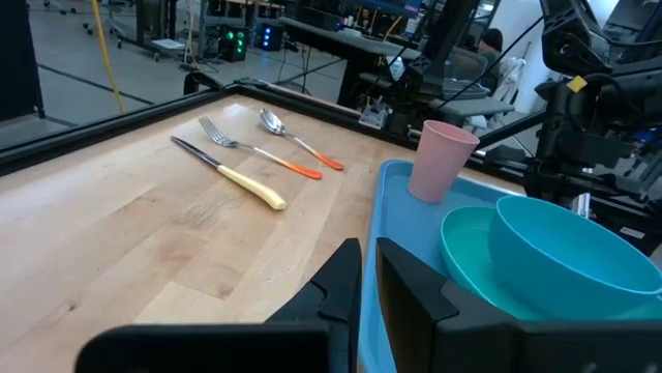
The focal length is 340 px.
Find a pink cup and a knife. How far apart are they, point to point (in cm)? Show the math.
Pink cup: pixel (447, 145), depth: about 47.9 cm
Knife: pixel (256, 187), depth: about 42.3 cm
Difference across the image: about 26.8 cm
Depth difference = 47.9 - 42.3 = 5.6 cm
Distance = sqrt(difference across the image^2 + depth difference^2) = sqrt(26.8^2 + 5.6^2) = 27.4 cm
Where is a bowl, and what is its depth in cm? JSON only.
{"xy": [580, 253], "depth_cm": 40.6}
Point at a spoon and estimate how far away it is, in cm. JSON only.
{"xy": [270, 120], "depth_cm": 63.4}
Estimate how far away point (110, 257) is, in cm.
28.6
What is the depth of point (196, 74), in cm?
72.4
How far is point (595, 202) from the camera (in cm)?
72.2
